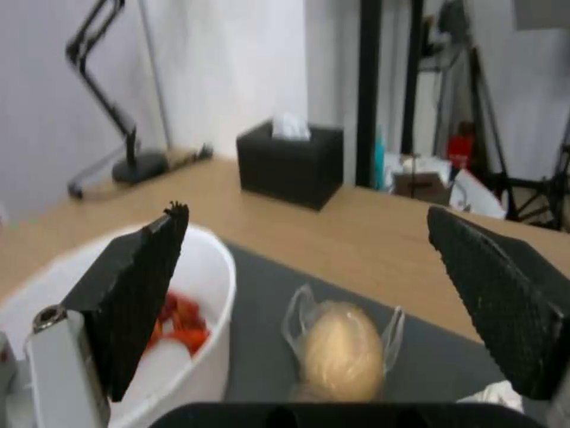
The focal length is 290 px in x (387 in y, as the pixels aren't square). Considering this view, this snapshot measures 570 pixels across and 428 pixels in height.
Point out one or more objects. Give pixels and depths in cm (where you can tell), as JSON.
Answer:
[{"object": "bun", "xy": [341, 350], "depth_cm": 25.4}, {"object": "white tissue", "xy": [498, 395]}]

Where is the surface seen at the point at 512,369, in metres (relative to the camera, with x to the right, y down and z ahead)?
(0.063, 0.034, 0.080)

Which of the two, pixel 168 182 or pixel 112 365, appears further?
pixel 168 182

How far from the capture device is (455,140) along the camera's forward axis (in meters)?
2.23

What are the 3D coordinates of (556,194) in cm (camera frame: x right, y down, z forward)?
(152.2, -6.2, 162.4)

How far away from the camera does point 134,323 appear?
0.287 feet

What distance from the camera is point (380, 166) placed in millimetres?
919

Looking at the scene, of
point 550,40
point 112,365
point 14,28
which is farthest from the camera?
point 550,40

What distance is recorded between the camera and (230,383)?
30.3 cm

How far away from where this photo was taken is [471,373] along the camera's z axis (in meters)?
0.29

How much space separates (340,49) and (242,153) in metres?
0.34

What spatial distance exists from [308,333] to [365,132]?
54.2 centimetres

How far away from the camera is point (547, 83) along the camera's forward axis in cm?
201.3

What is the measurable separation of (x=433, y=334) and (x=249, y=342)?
0.691 ft

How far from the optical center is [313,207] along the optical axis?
56.6 cm

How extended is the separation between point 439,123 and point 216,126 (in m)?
1.26

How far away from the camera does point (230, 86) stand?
76.0 cm
